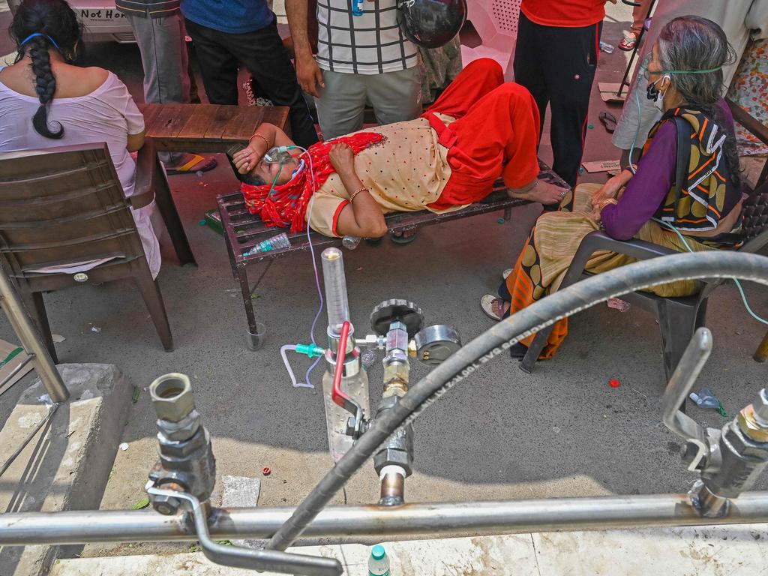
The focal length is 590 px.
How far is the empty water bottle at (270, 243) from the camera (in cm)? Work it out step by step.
Edges: (243, 255), (288, 239)
Real span: about 23.4 cm
Span in the image = sqrt((288 - 243)^2 + (255 - 239)^2) = 48 px
Distance = focal length * real span / span in the image = 590 * 23.4 / 48 = 287.6 cm
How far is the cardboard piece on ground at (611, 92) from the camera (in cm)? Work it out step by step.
Edges: (597, 88), (628, 89)
Real span: about 27.3 cm
Span in the image = sqrt((628 - 597)^2 + (89 - 88)^2) = 31 px
Distance = focal length * real span / span in the image = 590 * 27.3 / 31 = 519.6 cm
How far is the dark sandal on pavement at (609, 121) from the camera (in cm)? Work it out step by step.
Edges: (607, 111), (607, 133)
Real span: about 17.9 cm
Span in the image = 133 - 111 = 22 px
Distance = focal length * real span / span in the image = 590 * 17.9 / 22 = 480.0 cm
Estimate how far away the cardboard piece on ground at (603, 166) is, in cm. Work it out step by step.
Edges: (582, 167), (620, 166)
Real span: about 28.3 cm
Span in the image = sqrt((620 - 582)^2 + (167 - 166)^2) = 38 px
Distance = focal length * real span / span in the image = 590 * 28.3 / 38 = 439.4 cm
